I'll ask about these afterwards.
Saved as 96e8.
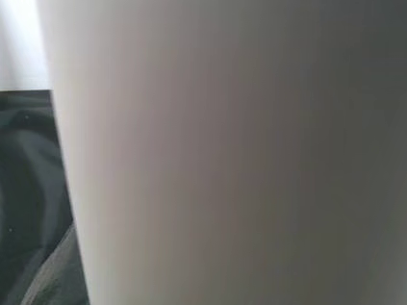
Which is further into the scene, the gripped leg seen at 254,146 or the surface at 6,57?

the surface at 6,57

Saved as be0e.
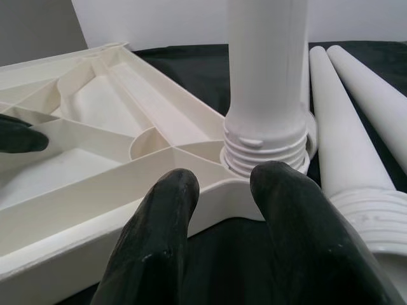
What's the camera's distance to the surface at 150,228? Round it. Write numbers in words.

six centimetres

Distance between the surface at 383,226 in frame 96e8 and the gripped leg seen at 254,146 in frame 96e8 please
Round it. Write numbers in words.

two centimetres

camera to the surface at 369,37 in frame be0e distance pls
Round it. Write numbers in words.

forty-three centimetres

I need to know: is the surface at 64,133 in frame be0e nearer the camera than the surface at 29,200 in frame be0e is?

no

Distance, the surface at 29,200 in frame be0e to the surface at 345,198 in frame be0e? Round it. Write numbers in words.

eighteen centimetres

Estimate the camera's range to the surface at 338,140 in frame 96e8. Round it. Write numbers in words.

four centimetres

